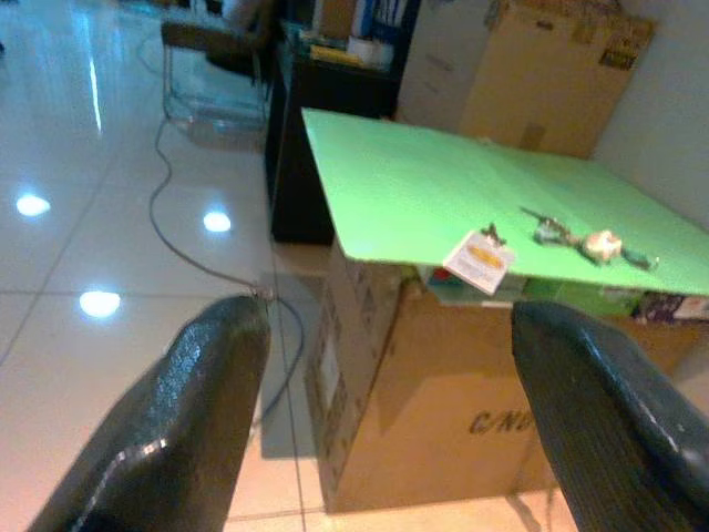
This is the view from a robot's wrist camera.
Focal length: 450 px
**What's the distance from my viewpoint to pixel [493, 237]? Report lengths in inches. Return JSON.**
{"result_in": 18.6}

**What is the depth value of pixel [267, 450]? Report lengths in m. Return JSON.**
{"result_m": 0.834}

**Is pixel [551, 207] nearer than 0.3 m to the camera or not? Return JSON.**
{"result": false}

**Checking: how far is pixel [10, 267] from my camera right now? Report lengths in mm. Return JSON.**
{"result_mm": 1023}

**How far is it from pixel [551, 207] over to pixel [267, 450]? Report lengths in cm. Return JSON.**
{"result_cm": 64.7}

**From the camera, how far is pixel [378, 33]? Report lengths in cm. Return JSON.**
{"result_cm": 136.1}

